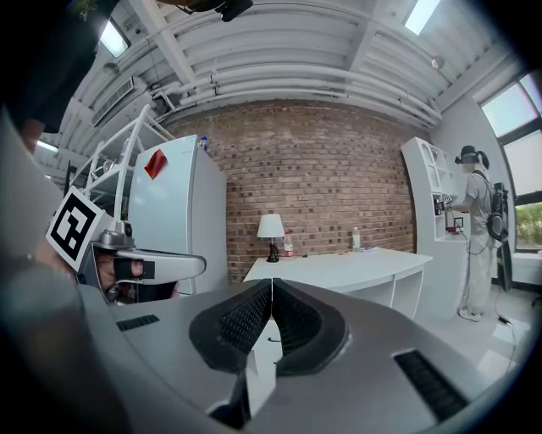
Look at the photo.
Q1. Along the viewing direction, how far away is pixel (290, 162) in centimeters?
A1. 116.4cm

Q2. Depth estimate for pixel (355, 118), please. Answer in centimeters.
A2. 118.9cm

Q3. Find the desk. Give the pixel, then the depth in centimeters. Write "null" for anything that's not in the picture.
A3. (339, 266), 71.4cm

